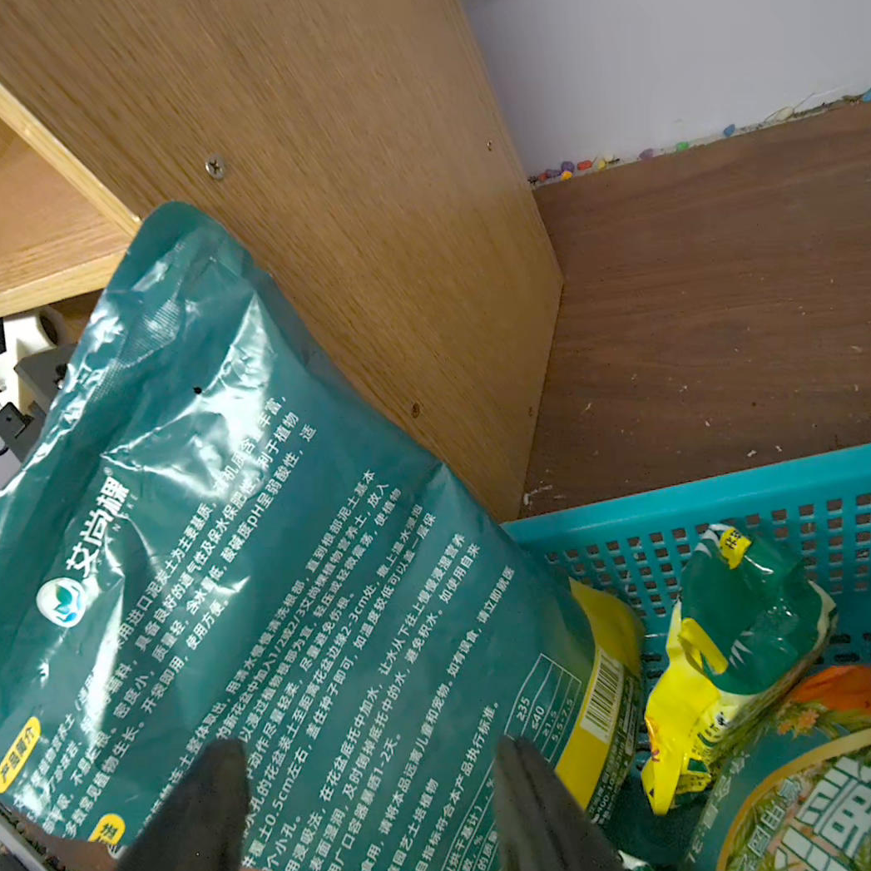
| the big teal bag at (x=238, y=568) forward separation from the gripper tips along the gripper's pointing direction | 10 cm |
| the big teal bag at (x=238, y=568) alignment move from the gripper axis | left: 4 cm, down: 3 cm |
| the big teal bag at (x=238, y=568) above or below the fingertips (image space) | above |
